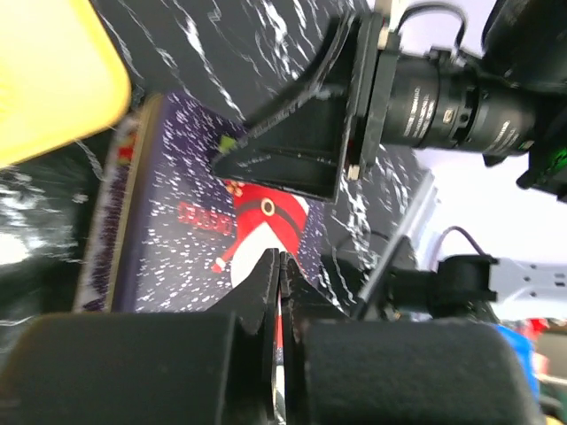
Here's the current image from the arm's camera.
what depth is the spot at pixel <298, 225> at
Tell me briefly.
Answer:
Looks like 28.3 cm.
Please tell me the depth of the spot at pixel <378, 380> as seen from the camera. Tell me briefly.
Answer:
Somewhere near 3.0 cm.
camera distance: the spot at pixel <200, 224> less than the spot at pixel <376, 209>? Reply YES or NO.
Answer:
YES
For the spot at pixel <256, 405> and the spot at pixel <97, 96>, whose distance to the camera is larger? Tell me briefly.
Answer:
Looks like the spot at pixel <97, 96>.
